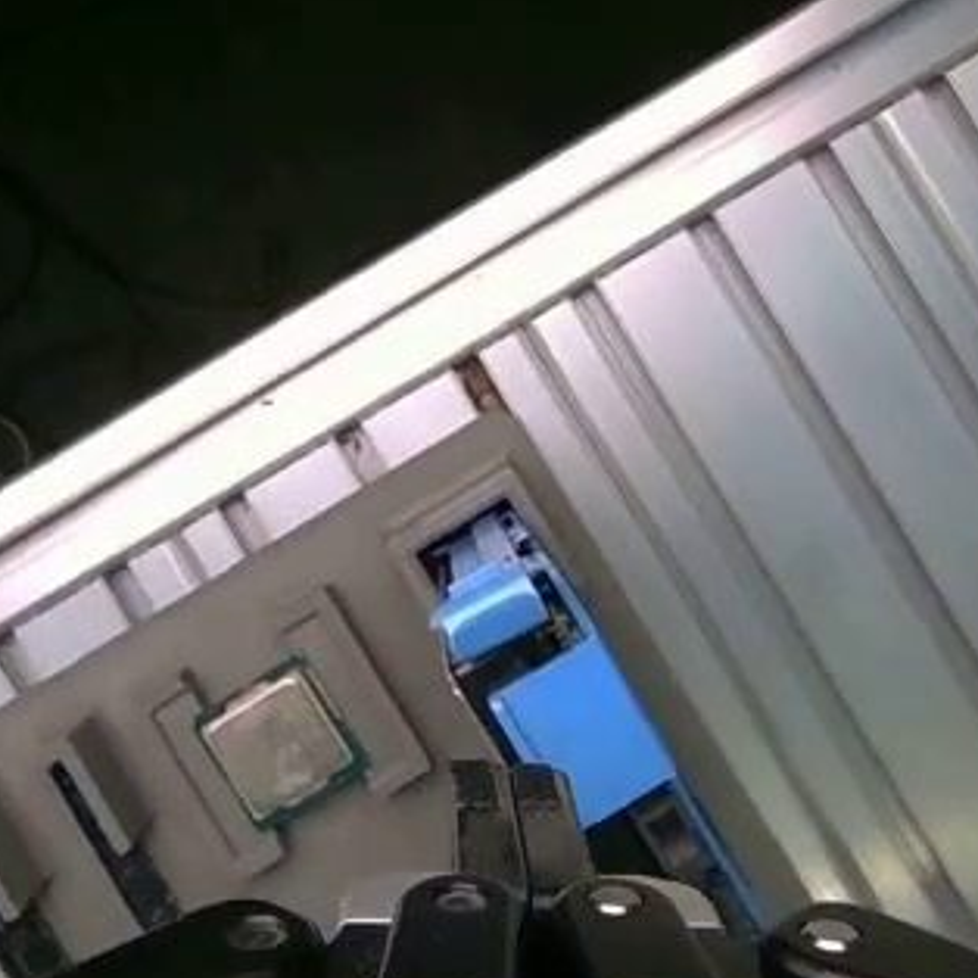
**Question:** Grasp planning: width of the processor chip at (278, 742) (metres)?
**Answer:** 0.034

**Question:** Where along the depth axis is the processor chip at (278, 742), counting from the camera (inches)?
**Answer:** 13.4

